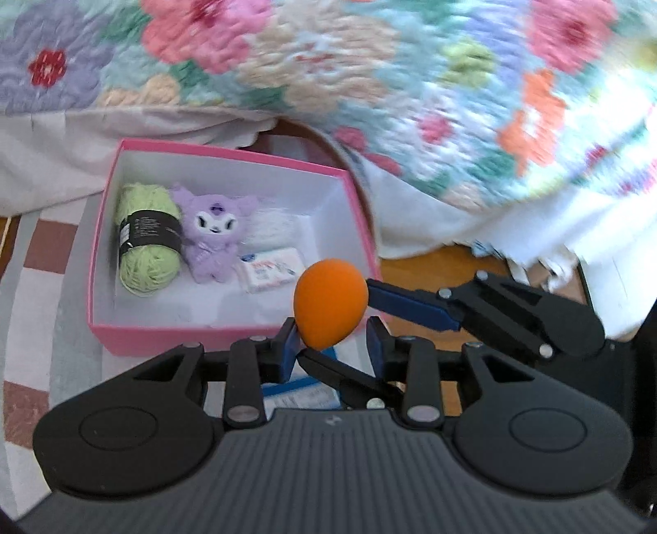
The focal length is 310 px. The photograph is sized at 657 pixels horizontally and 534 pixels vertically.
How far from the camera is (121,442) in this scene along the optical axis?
0.141 feet

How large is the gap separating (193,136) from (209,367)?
1.195ft

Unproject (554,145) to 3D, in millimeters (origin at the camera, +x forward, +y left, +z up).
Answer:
(341, -329, 158)

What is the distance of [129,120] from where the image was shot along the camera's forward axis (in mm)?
272

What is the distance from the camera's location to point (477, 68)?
0.239m

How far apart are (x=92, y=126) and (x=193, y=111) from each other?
126 millimetres

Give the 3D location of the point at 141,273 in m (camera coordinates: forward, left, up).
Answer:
(0.247, 0.178, -0.020)

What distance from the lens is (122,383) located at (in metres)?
0.060

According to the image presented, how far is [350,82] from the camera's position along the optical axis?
0.271 metres

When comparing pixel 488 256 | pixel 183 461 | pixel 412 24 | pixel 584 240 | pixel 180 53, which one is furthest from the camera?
pixel 488 256

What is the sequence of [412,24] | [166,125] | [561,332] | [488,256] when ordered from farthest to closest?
[488,256], [166,125], [412,24], [561,332]

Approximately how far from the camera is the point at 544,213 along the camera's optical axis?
506 mm

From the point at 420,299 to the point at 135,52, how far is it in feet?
1.162

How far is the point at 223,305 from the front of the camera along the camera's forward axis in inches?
12.72

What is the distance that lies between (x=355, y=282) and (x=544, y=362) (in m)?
0.099

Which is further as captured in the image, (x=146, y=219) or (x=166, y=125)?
(x=166, y=125)

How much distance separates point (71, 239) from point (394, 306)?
1.156 feet

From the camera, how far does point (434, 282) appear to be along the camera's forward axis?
551mm

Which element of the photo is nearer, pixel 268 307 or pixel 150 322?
pixel 150 322

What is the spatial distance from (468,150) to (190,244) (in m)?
0.336

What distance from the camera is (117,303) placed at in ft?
0.848

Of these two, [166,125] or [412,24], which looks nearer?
[412,24]

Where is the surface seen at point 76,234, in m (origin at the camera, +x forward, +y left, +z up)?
(0.266, 0.297, 0.022)
